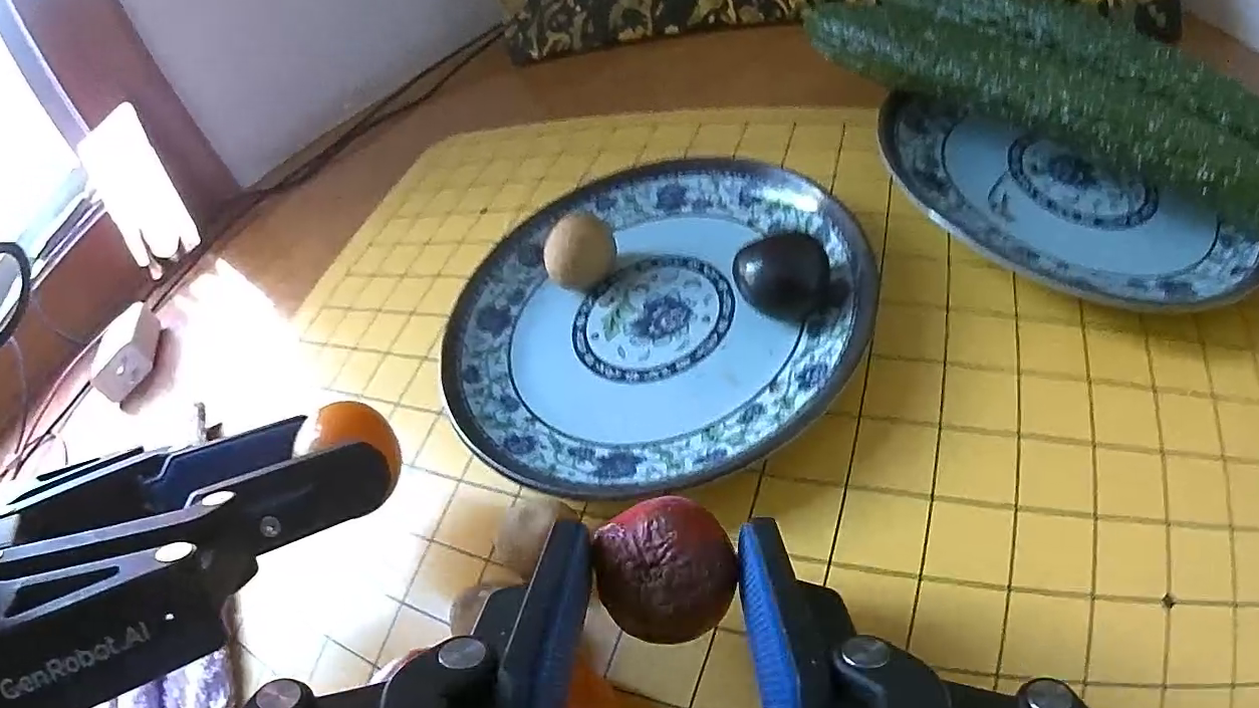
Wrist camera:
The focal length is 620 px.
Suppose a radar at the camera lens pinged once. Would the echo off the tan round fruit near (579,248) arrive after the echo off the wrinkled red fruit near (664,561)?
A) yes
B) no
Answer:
A) yes
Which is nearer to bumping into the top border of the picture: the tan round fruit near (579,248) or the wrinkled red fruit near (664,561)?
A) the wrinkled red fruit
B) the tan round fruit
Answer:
B) the tan round fruit
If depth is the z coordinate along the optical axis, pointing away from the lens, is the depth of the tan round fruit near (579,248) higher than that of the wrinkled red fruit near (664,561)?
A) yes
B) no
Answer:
A) yes
